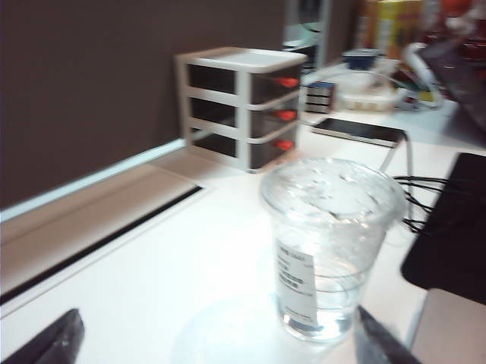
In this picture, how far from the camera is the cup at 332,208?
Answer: 0.207 m.
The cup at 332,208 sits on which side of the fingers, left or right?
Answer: Right.
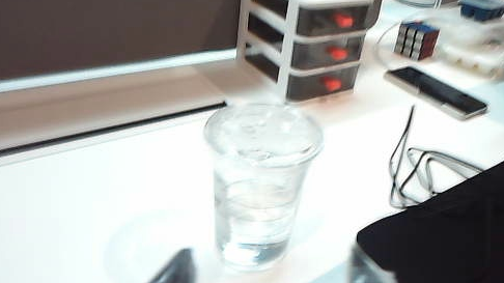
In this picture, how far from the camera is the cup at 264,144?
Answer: 0.354 m.
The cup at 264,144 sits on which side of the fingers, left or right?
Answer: Left.
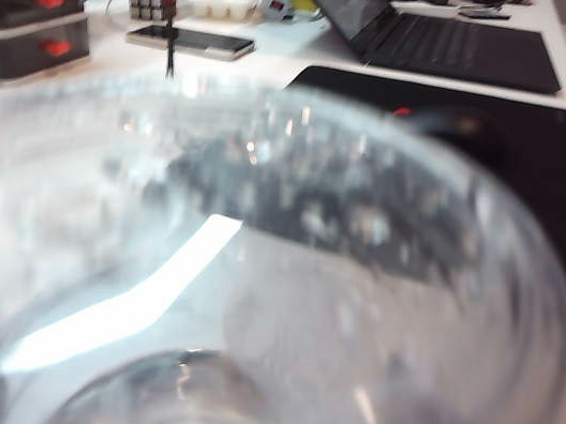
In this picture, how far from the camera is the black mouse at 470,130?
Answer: 0.378 m.
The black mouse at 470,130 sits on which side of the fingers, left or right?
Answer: Right.
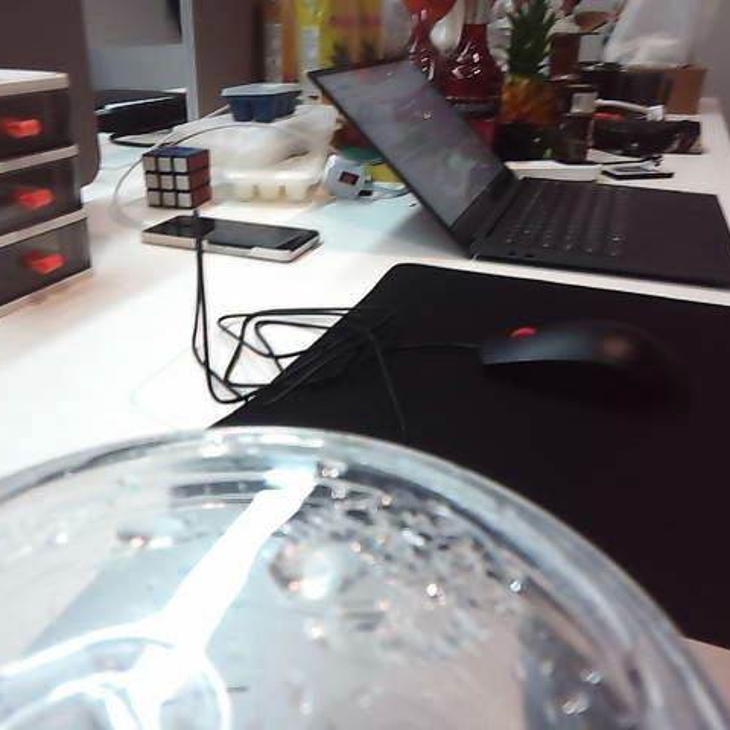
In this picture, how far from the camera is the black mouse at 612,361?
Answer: 0.383 m.
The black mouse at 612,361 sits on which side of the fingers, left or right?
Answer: Right.
